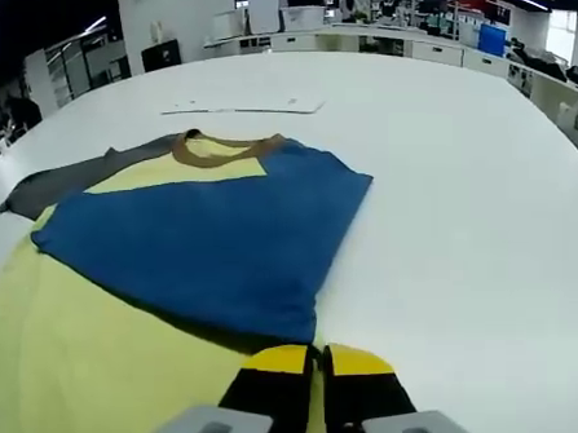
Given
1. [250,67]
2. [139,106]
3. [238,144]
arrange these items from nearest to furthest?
[238,144] → [139,106] → [250,67]

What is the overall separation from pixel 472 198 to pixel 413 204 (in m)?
0.059

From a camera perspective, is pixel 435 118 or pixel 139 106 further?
pixel 139 106

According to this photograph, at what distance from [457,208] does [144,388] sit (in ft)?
0.785

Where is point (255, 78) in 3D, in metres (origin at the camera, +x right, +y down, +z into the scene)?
(-0.079, -0.305, 0.546)

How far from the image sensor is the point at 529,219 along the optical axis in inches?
6.41

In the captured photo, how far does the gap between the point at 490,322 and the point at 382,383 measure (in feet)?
0.291

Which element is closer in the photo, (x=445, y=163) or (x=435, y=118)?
(x=445, y=163)

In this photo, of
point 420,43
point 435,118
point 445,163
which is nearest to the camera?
point 445,163

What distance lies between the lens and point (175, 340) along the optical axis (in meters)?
0.127

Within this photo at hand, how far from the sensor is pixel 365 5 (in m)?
4.487

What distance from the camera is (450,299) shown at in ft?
0.423

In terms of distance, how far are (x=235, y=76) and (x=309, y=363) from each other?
0.647 meters

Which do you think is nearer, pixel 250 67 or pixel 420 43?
pixel 250 67

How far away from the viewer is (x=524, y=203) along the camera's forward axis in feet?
0.580

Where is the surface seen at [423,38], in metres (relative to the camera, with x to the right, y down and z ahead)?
(1.099, -1.527, 1.741)

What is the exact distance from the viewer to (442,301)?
0.422 ft

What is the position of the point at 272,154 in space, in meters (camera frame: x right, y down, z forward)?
(-0.016, -0.059, 0.256)

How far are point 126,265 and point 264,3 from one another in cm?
243.6

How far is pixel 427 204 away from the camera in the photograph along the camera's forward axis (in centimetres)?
19.0

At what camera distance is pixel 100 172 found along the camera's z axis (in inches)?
11.40

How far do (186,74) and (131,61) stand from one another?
2537 millimetres

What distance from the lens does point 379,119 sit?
316 millimetres
